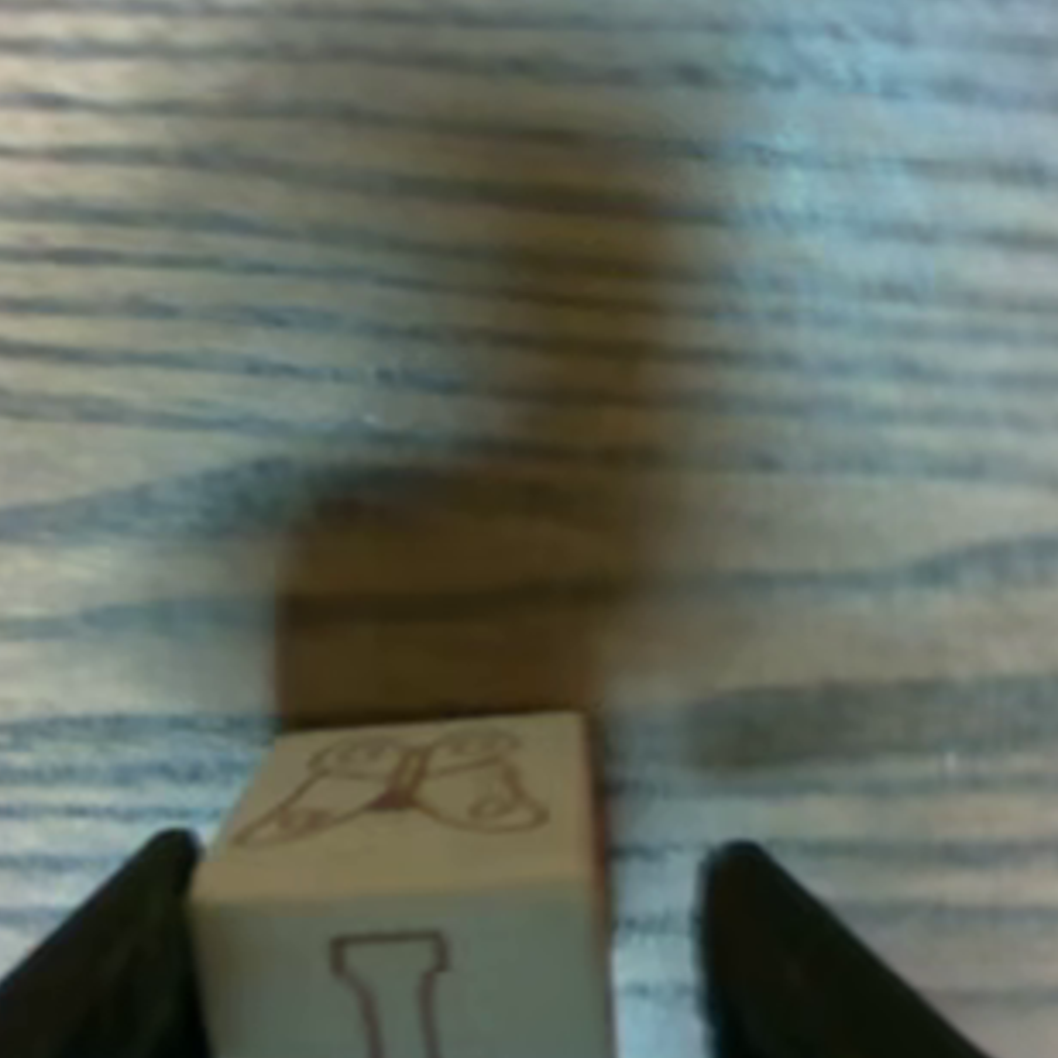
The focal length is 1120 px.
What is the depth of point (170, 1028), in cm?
7.6
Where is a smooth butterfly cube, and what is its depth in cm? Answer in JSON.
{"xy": [400, 918], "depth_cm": 7.9}
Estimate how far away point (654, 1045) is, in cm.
11.5
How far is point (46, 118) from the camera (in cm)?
10.0
